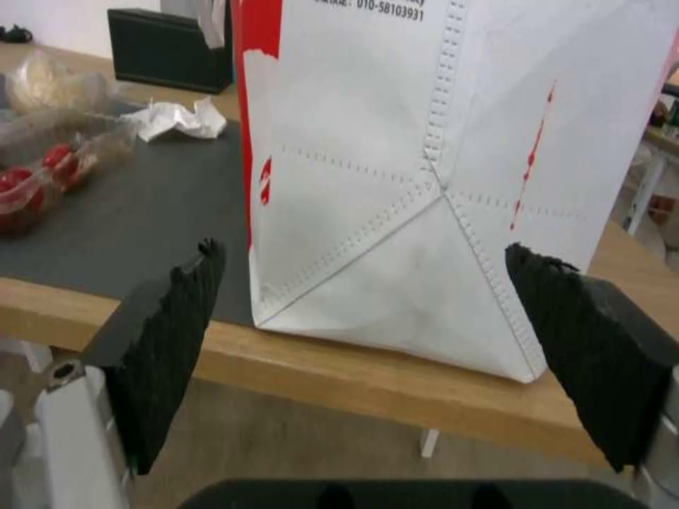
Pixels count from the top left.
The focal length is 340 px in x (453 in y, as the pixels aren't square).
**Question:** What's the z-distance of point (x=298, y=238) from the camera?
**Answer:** about 8.6 in

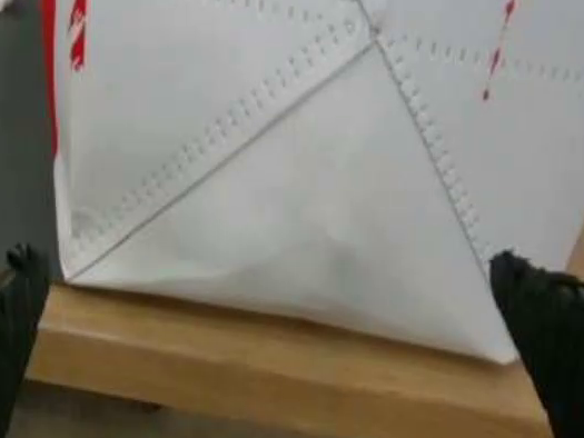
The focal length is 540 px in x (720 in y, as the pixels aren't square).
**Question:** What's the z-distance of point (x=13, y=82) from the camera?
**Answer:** about 15.2 in

